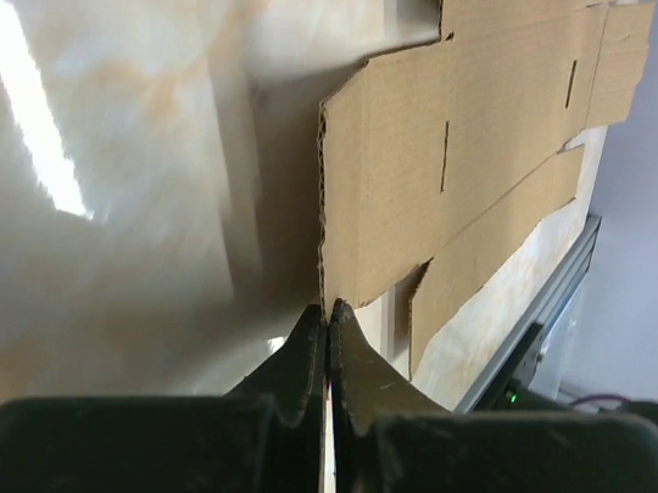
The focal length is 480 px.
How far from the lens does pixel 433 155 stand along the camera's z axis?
0.191m

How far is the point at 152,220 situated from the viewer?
0.101m

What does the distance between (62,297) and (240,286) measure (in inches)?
1.82

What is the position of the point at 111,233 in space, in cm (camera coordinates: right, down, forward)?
(-4.3, -0.3, 9.4)

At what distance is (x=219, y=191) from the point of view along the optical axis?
112 millimetres

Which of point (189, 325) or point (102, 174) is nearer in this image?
point (102, 174)

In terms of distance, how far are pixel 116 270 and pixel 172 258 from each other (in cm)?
1.3

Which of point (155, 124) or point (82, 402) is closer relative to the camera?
point (82, 402)

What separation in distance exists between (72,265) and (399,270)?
0.431 feet

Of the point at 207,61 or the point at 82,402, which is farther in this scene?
the point at 207,61

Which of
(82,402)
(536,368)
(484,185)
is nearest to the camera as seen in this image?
(82,402)

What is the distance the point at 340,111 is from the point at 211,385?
0.084 meters

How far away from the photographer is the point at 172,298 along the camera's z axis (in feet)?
0.362

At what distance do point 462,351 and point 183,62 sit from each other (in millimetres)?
258

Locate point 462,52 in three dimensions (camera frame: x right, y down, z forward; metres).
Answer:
(0.052, -0.075, 0.186)

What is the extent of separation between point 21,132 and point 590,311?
70.6cm

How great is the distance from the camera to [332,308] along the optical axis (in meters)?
0.140

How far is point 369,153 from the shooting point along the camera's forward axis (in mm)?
156

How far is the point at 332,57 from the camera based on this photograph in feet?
0.425

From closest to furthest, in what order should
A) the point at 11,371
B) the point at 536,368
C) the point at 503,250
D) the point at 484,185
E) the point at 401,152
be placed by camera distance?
the point at 11,371 → the point at 401,152 → the point at 484,185 → the point at 503,250 → the point at 536,368

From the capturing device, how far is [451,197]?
21.6cm

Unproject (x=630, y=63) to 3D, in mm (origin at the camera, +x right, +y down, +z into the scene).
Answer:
(246, -149, 388)

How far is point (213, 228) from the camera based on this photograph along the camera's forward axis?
0.374 ft
